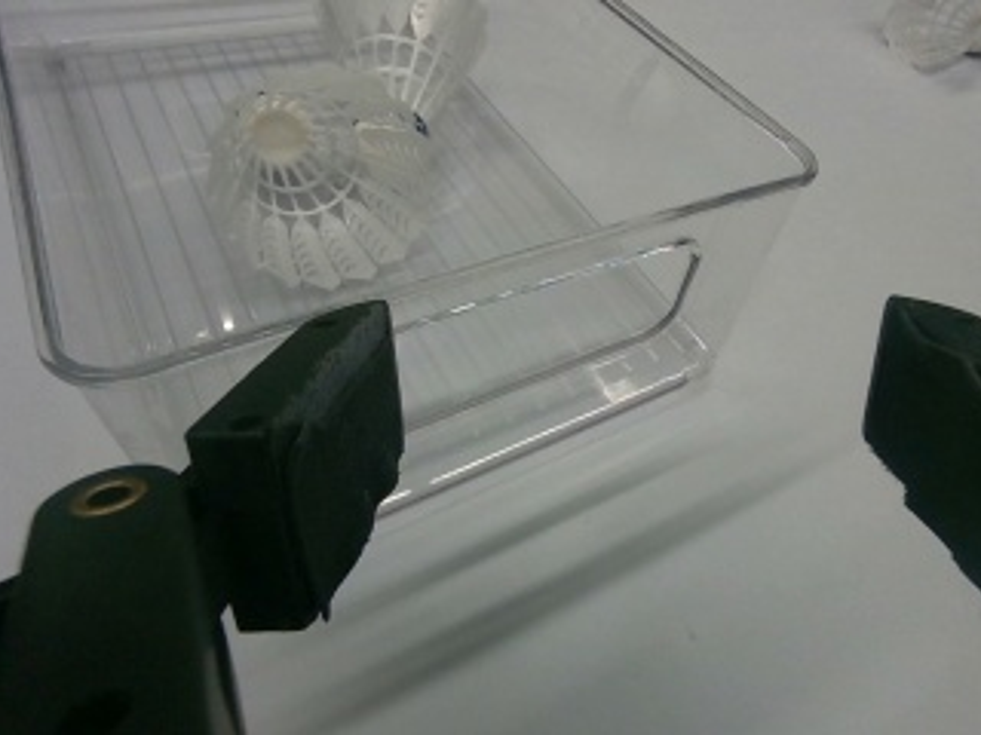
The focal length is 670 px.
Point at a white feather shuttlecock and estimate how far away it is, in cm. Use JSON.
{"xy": [320, 145], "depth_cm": 22.2}
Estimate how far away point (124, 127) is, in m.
0.25
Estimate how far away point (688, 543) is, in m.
0.17
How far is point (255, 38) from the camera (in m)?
0.30
